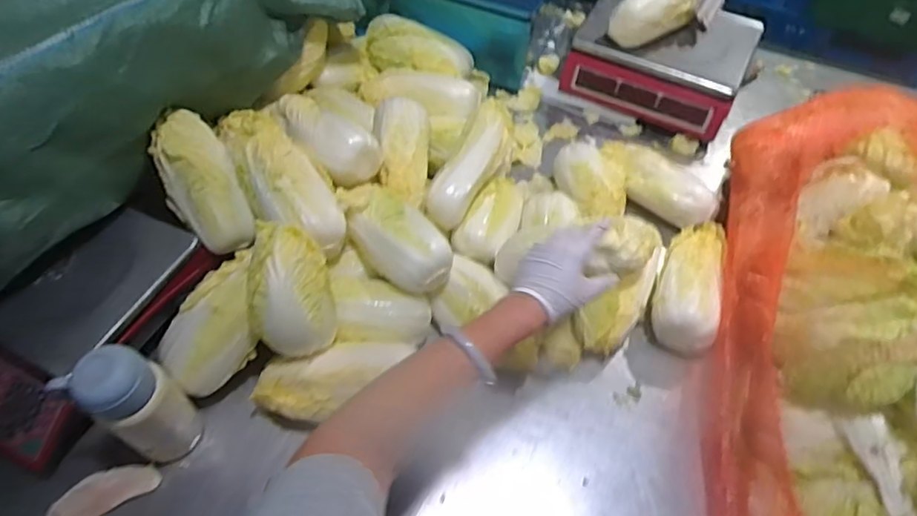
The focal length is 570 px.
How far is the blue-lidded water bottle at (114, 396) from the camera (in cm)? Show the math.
Endpoints: (77, 361), (198, 442)
Real span ≈ 15.8 cm
Apparent span = √((198 − 77)² + (442 − 361)²) = 146 px
Distance = focal length × real span / apparent span = 570 × 15.8 / 146 = 61.7 cm
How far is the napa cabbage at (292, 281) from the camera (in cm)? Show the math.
Endpoints: (292, 224), (291, 358)
Real span ≈ 15.7 cm
Apparent span = √((292 − 291)² + (358 − 224)²) = 134 px
Distance = focal length × real span / apparent span = 570 × 15.7 / 134 = 66.8 cm
